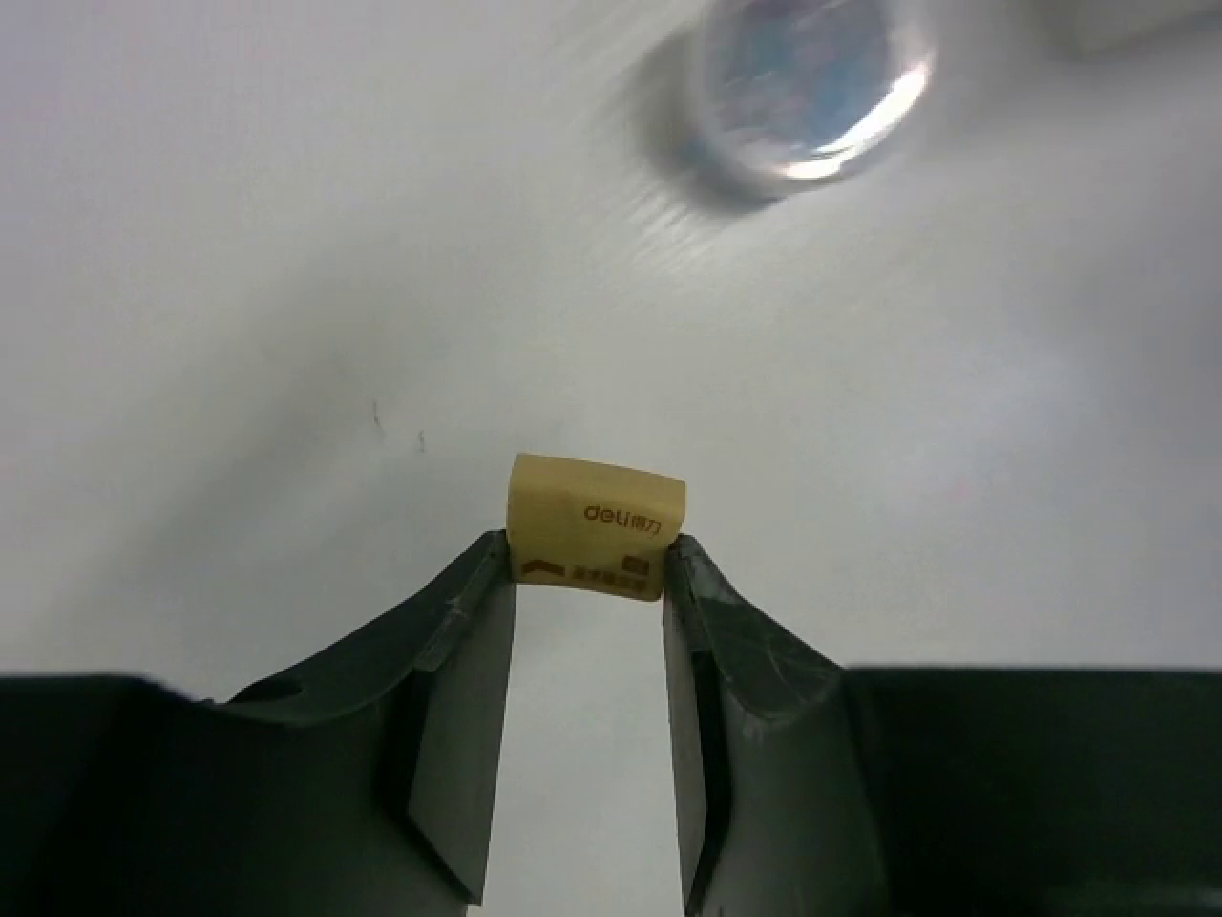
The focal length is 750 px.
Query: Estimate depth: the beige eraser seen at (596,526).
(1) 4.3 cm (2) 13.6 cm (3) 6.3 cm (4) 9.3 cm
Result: 2
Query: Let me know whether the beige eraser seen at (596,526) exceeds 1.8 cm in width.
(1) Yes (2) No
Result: 1
